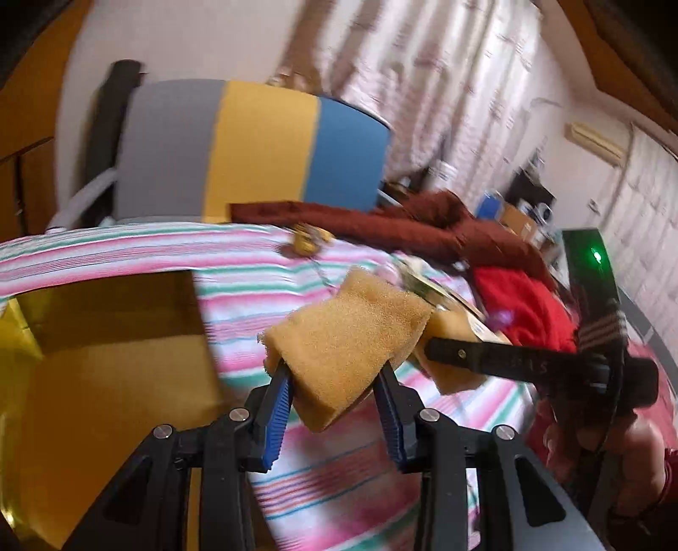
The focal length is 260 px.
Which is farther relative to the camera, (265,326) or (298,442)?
(265,326)

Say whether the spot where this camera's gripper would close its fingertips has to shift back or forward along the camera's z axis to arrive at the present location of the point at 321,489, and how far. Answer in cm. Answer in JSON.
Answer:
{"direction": "forward", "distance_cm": 3.1}

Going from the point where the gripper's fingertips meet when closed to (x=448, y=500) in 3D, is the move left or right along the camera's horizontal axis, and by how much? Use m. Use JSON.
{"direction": "right", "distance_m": 0.026}

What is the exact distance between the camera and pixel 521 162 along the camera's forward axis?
1.575 meters

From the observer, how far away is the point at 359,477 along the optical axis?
178 mm

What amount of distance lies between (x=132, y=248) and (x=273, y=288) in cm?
24.4

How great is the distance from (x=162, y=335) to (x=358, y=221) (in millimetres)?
421

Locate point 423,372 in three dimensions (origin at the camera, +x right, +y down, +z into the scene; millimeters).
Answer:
(111, 94, 295)

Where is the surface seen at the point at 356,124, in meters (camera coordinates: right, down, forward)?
(0.097, -0.719, 0.926)

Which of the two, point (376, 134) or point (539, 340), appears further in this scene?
point (376, 134)

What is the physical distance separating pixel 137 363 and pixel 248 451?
20.8 cm

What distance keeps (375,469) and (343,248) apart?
1.309 ft

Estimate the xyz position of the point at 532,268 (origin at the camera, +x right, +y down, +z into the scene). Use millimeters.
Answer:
(493, -68, 505)

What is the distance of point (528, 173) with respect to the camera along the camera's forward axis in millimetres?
1535

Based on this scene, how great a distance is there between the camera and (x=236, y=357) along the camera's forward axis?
241mm

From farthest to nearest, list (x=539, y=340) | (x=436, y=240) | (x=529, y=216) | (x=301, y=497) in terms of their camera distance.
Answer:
(x=529, y=216), (x=436, y=240), (x=539, y=340), (x=301, y=497)

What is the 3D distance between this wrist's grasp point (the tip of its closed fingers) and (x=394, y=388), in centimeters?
4.4

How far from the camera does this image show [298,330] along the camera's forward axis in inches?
5.25

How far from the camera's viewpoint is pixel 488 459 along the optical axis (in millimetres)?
56

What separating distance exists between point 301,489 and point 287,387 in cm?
12.1

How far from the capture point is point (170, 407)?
0.177 m

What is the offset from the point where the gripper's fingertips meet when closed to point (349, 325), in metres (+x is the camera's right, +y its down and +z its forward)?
(0.009, -0.019, 0.007)

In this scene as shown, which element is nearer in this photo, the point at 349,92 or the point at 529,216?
the point at 349,92

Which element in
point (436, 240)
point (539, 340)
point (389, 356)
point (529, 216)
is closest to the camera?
point (389, 356)

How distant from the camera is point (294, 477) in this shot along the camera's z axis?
16.4 centimetres

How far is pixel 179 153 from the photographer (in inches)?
27.16

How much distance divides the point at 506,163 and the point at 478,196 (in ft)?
1.896
